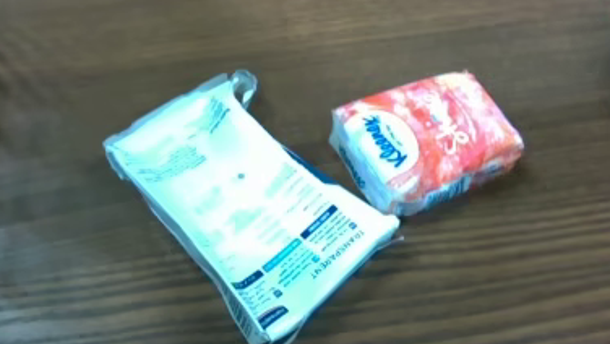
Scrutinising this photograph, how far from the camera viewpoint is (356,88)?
29.1 cm

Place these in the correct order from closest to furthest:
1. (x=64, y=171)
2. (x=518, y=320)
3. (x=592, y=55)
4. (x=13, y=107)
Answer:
(x=518, y=320), (x=64, y=171), (x=13, y=107), (x=592, y=55)

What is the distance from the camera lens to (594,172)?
0.868 ft

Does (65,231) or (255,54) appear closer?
(65,231)

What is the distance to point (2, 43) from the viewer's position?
304mm

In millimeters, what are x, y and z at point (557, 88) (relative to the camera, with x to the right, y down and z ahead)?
(138, -45, 296)

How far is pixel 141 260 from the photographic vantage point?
9.05 inches

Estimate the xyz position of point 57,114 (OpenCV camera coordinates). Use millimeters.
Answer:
(-130, -30, 275)

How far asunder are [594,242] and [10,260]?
265mm

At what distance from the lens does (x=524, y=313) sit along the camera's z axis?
222mm

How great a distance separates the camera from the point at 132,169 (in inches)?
8.73

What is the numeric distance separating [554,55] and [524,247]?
0.130 meters

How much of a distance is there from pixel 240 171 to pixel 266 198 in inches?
0.69

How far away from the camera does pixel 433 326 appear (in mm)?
218

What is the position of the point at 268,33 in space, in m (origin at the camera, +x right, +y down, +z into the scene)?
(-0.022, -0.080, 0.313)

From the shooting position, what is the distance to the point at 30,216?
241 millimetres

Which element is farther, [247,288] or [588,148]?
[588,148]

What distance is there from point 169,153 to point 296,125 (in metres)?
0.073

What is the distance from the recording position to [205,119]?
0.238 metres

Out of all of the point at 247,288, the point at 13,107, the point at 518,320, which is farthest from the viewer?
the point at 13,107

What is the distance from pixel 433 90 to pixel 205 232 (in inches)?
4.85

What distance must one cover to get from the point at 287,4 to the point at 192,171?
15.0 cm

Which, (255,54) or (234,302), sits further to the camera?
(255,54)
